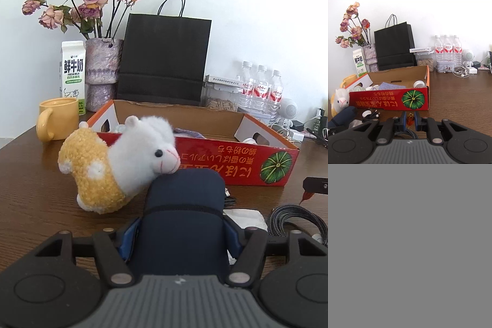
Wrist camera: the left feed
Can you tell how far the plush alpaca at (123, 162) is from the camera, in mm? 182
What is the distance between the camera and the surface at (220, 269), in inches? 3.9
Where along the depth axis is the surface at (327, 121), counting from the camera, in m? 0.638
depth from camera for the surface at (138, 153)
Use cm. 17.5
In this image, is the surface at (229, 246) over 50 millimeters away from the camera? yep
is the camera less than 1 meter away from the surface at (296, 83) yep
